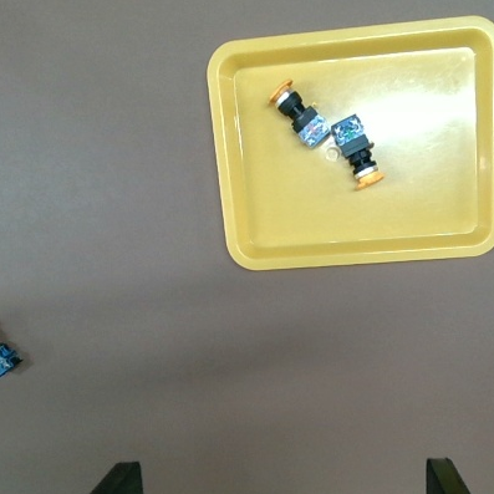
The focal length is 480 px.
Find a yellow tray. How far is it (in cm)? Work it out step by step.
Position in the image: (363, 251)
Endpoints: (352, 29), (374, 262)
Size in pixels = √((374 − 352)² + (262 − 29)²) = 234 px
Actual size ≈ 26.3 cm
Depth = focal length × actual size / size in pixels = 480 × 26.3 / 234 = 53.9 cm
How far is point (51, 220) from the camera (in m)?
0.629
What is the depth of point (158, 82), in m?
0.578
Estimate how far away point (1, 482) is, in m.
0.728
